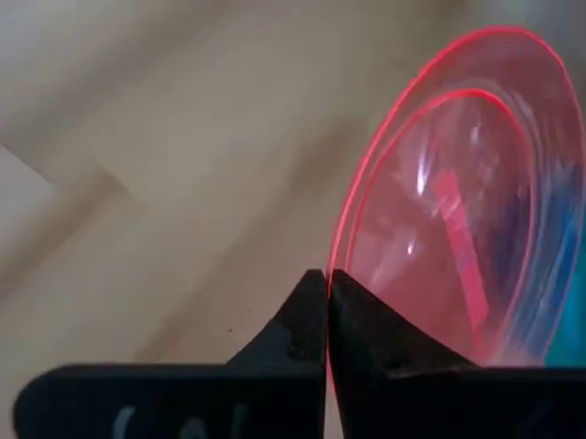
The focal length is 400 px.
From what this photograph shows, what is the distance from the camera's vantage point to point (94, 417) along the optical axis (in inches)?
1.37

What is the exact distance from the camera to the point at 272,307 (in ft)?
0.747

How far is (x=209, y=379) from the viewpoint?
34mm

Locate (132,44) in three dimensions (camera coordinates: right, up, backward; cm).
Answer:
(-10.0, 10.9, -24.7)

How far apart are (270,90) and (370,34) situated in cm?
9.9

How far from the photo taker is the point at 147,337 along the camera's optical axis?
206 mm

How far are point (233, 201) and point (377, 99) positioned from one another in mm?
133

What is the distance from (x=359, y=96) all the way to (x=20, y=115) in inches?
8.30

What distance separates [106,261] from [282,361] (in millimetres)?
179

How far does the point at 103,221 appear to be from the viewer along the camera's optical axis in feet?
0.705

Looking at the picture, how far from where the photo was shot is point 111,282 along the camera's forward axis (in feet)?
0.683

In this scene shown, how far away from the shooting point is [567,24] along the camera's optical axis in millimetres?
370

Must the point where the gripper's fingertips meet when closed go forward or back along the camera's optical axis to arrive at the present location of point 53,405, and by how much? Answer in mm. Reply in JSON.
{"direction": "back", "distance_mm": 75}

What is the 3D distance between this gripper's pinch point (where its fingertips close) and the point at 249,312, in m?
0.124

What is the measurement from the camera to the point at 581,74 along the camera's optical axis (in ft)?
1.172

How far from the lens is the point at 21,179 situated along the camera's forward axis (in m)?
0.209

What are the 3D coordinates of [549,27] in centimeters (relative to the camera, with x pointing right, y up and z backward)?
(23.7, 17.7, -36.2)

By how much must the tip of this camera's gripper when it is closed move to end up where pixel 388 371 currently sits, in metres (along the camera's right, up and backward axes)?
(0.004, -0.002, 0.052)

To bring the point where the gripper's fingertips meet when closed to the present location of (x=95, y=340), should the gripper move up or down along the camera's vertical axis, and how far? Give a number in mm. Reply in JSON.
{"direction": "down", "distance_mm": 41}

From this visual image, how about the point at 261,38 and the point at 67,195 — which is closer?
the point at 67,195

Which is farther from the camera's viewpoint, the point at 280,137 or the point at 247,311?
the point at 280,137

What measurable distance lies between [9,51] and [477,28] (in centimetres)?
34.4

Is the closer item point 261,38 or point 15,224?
point 15,224

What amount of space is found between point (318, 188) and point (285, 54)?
99 millimetres

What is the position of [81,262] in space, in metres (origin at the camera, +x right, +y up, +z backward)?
(-0.111, -0.023, -0.207)
